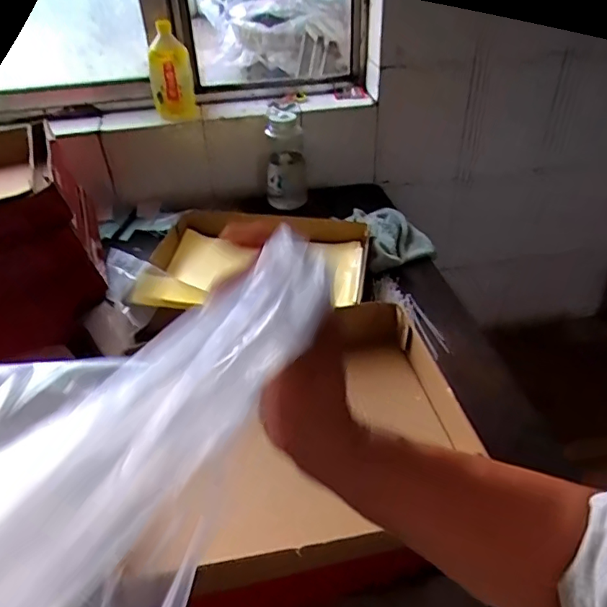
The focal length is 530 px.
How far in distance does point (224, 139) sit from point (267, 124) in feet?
0.395

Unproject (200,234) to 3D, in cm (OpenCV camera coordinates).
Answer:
(-25.5, -17.0, 131.1)

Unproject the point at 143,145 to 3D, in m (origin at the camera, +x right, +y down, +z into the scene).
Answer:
(-0.418, -0.413, 1.385)

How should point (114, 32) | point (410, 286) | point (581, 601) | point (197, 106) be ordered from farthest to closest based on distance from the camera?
point (197, 106) > point (114, 32) > point (410, 286) > point (581, 601)

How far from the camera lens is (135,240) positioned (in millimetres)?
1353

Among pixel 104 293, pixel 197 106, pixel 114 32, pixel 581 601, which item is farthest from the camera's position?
pixel 197 106

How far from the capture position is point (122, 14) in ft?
4.271

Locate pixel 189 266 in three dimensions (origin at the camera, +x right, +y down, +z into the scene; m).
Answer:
(-0.287, -0.094, 1.343)

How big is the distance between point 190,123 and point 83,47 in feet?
1.080

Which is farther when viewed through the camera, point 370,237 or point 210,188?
point 210,188

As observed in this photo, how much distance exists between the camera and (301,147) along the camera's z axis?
4.951ft

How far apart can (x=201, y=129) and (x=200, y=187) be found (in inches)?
6.42

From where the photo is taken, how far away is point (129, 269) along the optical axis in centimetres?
105.0

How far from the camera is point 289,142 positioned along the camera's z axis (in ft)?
4.575

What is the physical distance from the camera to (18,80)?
138.6cm

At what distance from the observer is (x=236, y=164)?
143.5 cm

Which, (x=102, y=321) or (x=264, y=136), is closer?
(x=102, y=321)

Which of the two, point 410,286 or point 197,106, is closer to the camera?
point 410,286

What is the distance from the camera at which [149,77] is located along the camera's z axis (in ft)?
4.452

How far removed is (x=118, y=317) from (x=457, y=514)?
2.680 feet

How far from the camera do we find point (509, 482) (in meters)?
0.338

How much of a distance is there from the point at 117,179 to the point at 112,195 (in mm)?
57

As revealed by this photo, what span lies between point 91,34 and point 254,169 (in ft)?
1.706
